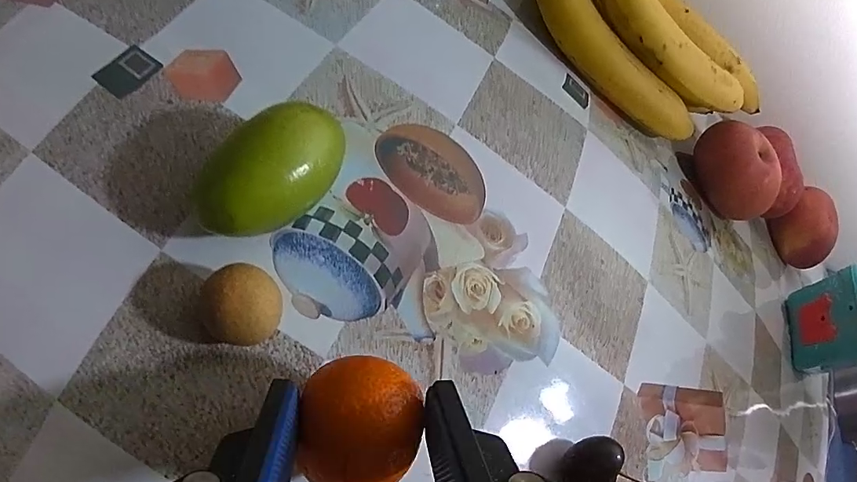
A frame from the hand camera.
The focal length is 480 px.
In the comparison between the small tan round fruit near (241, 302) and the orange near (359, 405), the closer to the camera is the orange.
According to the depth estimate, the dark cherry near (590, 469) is sixteen centimetres from the camera.
